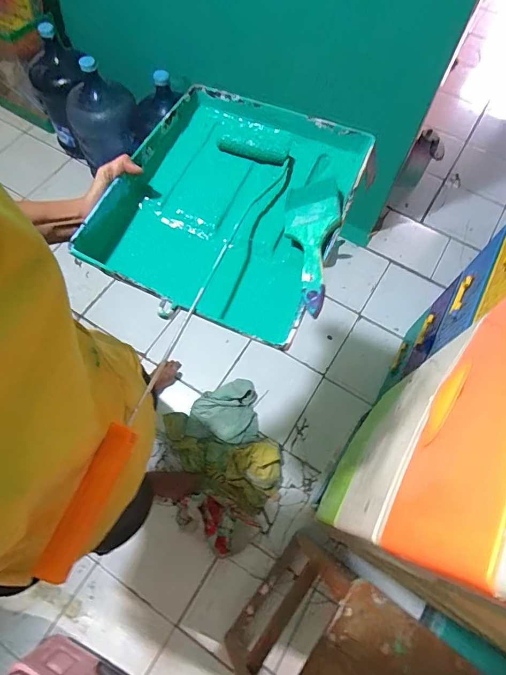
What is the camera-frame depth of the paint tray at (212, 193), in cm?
54.1
